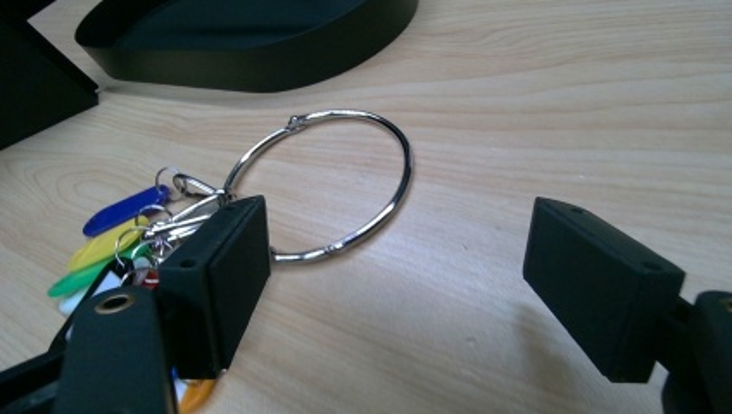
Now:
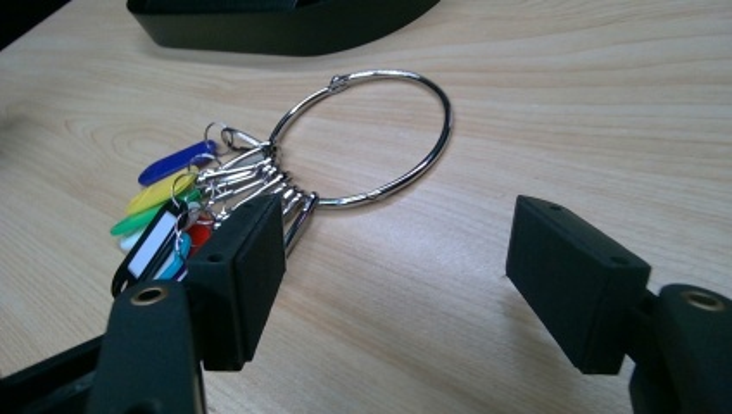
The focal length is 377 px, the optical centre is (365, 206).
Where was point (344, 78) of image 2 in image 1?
[302, 118]
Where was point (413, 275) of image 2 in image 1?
[375, 338]
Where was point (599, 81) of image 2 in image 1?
[556, 124]
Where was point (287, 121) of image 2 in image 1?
[243, 165]
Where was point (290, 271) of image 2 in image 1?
[246, 336]
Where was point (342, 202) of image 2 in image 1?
[301, 256]
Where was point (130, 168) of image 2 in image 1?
[75, 215]
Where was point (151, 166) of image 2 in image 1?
[98, 213]
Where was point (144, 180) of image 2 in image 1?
[89, 231]
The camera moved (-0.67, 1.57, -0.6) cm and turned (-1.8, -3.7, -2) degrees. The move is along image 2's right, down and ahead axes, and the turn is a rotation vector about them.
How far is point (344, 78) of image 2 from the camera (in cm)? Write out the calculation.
Same point in image 1: (302, 118)
Lens distortion: small
Without the rotation = (302, 118) rotated by (1.8, 3.7, 2) degrees = (330, 104)
Parallax in y = 104 - 78 = 26 px
Pixels from centre = 104 - 206 = -102 px
Depth = (focal length × move down - pixels from centre × move ahead) / parallax = (377 × 1.57 - (-102) × (-0.6)) / 26 = (591.89 - 61.2) / 26 = 530.69 / 26 = 20.4 cm
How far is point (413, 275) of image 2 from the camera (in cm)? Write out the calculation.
Same point in image 1: (375, 338)
Lens distortion: small
Without the rotation = (375, 338) rotated by (1.8, 3.7, 2) degrees = (395, 326)
Parallax in y = 326 - 275 = 51 px
Pixels from centre = 326 - 206 = 120 px
Depth = (focal length × move down - pixels from centre × move ahead) / parallax = (377 × 1.57 - 120 × (-0.6)) / 51 = (591.89 - (-72)) / 51 = 663.89 / 51 = 13.0 cm
